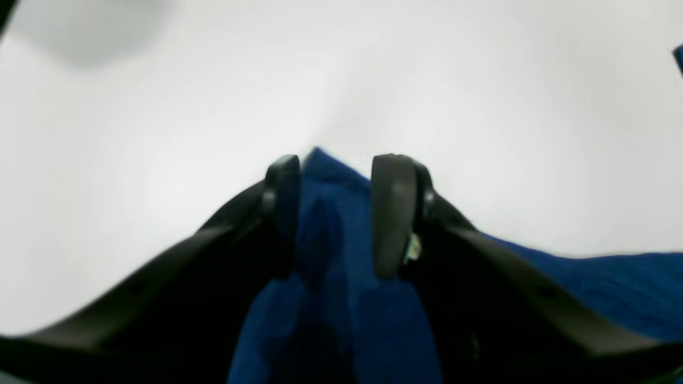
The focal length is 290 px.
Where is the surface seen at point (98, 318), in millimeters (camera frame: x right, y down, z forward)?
(-43, 21, 49)

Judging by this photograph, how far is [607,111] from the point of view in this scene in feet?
0.629

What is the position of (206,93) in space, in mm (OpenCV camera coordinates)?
(-71, -51, 145)

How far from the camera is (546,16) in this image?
0.199m

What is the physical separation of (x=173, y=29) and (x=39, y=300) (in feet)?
0.452

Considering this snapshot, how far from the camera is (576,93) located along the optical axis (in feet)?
0.623

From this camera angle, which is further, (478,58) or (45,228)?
(478,58)

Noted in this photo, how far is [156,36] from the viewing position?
0.480ft

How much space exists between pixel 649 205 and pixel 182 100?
0.929 feet

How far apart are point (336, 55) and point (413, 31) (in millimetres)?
53

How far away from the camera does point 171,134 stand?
13.8 cm

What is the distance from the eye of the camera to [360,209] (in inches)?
5.53

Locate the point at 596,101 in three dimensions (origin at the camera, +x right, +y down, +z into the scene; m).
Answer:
(0.167, -0.063, 0.192)

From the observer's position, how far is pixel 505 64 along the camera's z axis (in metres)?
0.184

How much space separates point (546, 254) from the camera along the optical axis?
6.37 inches

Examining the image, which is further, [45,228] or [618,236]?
[618,236]

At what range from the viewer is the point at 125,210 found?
128 millimetres

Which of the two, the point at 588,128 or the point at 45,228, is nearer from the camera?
the point at 45,228

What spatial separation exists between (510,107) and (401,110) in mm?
72

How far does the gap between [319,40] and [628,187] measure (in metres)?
0.213
